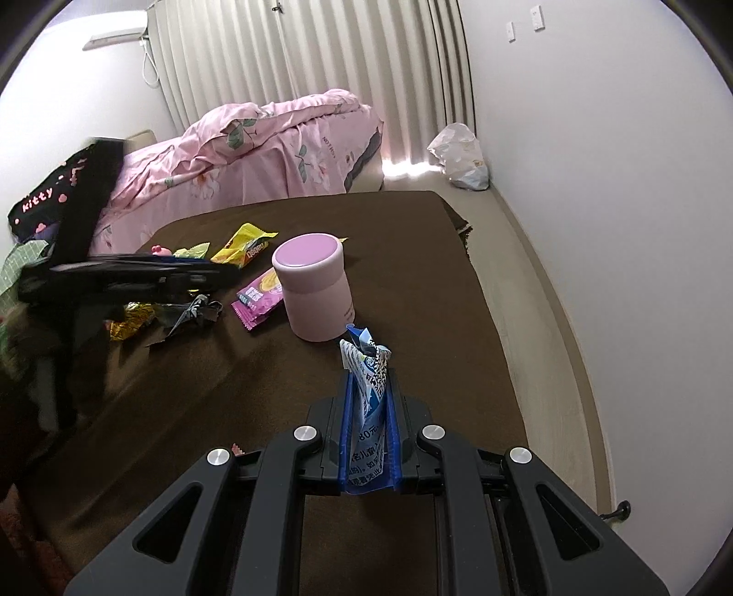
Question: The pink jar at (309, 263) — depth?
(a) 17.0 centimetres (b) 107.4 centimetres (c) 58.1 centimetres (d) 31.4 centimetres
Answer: (a)

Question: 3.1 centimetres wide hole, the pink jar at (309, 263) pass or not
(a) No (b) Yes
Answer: (a)

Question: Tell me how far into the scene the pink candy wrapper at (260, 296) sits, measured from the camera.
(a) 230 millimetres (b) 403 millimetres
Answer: (a)

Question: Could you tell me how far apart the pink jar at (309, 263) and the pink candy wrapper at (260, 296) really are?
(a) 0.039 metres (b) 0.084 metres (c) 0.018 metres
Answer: (b)

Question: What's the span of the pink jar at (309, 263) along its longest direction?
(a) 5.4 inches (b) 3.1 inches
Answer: (b)

